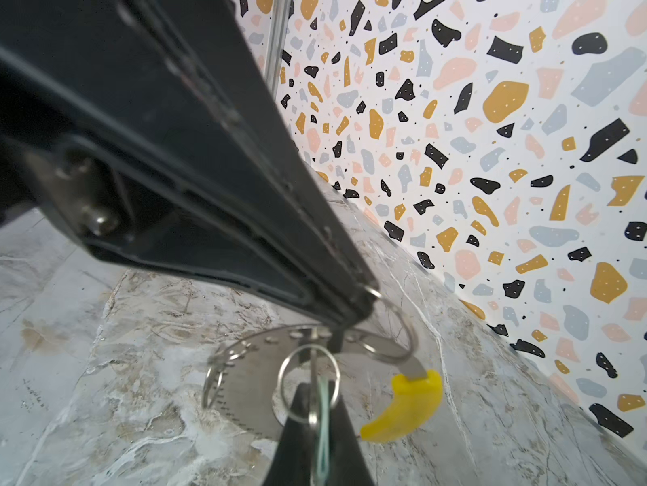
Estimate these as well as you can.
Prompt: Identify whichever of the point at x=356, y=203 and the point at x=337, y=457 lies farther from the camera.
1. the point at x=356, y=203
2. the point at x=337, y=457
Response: 1.

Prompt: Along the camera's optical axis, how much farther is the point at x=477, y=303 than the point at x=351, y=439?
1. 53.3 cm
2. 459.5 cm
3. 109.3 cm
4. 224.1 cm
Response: 1.

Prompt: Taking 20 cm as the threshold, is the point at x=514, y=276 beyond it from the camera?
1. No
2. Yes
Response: 2.

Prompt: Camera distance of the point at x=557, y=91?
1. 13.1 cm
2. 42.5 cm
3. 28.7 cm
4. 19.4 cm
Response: 2.

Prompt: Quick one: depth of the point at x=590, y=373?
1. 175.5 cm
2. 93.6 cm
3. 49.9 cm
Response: 3.

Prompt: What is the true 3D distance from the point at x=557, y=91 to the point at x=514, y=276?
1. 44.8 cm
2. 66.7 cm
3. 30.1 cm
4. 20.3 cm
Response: 3.

